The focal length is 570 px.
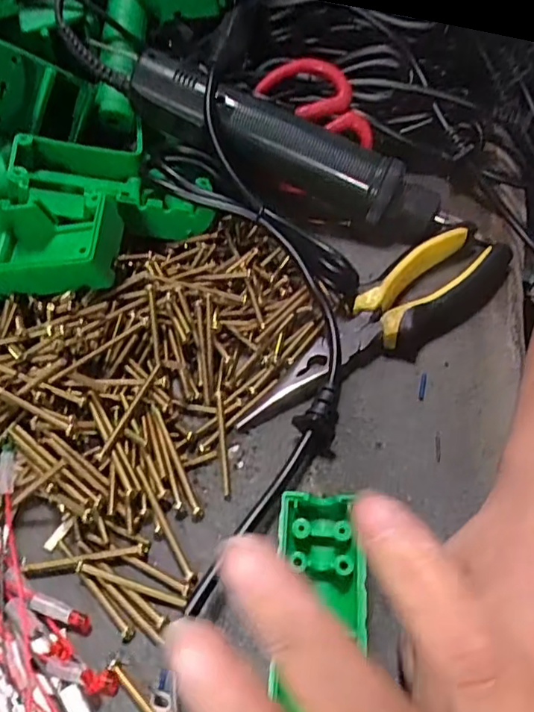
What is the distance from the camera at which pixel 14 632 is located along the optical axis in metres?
0.238

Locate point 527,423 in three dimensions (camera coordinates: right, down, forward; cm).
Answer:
(11.0, 2.9, 24.2)

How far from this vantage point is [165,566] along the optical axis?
254 millimetres

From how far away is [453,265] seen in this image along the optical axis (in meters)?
0.370

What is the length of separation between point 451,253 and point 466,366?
87 millimetres

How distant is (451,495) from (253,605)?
6.39 inches

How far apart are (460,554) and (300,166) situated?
25.7 centimetres

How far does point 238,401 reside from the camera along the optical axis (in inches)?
11.73

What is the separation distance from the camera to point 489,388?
304 millimetres

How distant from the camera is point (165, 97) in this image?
0.362 m

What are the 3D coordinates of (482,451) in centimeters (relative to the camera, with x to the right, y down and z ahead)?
(10.5, 4.7, 27.9)

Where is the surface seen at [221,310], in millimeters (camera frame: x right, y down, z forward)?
(-26, -25, 320)

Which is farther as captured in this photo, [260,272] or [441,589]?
[260,272]

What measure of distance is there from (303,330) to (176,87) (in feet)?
0.573

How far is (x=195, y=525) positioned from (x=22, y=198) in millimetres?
205

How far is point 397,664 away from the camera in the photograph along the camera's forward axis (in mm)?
134

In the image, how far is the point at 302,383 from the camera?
0.975ft

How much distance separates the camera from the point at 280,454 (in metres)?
0.279

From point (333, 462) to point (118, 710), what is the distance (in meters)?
0.135

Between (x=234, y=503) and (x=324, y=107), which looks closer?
(x=234, y=503)

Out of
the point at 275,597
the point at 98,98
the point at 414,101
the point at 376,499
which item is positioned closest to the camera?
the point at 275,597

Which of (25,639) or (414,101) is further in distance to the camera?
(414,101)

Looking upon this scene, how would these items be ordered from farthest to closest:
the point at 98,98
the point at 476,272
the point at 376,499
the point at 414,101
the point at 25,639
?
the point at 414,101
the point at 98,98
the point at 476,272
the point at 25,639
the point at 376,499
